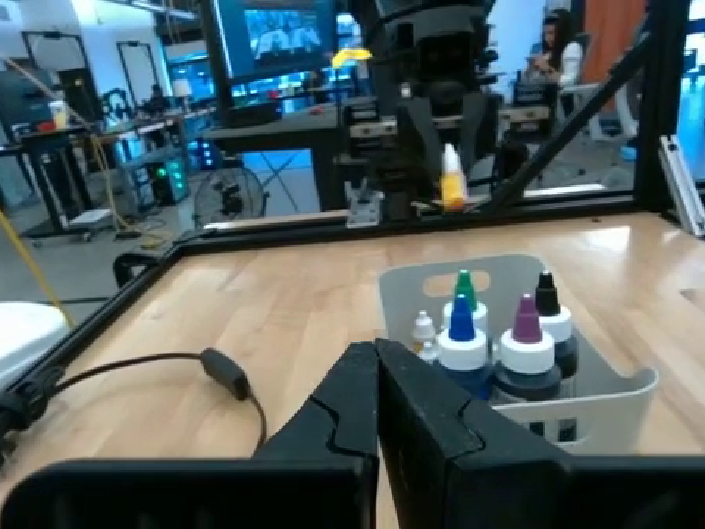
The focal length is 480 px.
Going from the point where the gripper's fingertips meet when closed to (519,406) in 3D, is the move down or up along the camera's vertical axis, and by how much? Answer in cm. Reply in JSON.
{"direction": "down", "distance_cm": 5.1}

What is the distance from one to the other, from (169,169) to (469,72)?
4.415 meters

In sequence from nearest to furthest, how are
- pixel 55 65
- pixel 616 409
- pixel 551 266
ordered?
pixel 616 409 → pixel 551 266 → pixel 55 65

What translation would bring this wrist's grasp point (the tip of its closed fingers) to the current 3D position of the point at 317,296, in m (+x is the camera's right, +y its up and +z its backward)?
(-0.047, -0.019, -0.473)

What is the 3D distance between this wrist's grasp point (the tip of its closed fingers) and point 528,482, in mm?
68

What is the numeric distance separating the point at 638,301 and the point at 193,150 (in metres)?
4.762

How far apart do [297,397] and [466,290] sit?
189 millimetres

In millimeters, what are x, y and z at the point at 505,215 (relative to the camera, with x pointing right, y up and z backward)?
(232, 75, -738)

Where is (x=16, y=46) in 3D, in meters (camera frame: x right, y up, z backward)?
(-3.129, 2.035, -4.232)

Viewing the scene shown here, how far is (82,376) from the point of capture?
0.443 meters

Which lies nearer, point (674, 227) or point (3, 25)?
point (674, 227)

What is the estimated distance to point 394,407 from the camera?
8.5cm

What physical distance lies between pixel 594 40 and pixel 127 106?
3857 millimetres

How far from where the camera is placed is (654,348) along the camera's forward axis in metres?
0.408

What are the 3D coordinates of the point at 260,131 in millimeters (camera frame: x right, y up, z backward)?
(-236, 340, -1207)

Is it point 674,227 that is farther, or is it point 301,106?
point 301,106

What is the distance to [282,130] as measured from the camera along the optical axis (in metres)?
1.180

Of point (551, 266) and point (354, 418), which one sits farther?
point (551, 266)

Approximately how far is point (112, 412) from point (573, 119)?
0.684 metres

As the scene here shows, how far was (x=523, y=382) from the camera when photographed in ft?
0.848

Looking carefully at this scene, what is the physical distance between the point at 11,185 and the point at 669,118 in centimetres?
541.7

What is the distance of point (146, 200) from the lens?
4.302 metres

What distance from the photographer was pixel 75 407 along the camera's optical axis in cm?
42.2

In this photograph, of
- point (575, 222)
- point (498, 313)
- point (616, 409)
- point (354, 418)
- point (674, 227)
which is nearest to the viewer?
point (354, 418)

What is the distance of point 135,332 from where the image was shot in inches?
21.52

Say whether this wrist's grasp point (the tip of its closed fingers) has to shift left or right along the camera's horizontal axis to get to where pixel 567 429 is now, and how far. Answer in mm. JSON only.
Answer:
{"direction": "right", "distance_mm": 107}

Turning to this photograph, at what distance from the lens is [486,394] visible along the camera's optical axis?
27.2cm
